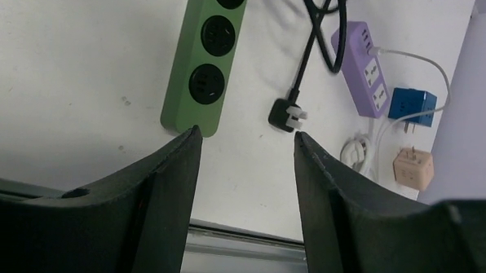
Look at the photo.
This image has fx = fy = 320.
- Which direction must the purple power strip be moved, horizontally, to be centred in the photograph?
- Left
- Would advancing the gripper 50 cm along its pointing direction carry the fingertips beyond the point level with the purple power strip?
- Yep
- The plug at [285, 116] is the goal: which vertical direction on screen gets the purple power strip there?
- Down
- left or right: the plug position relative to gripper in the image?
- Right
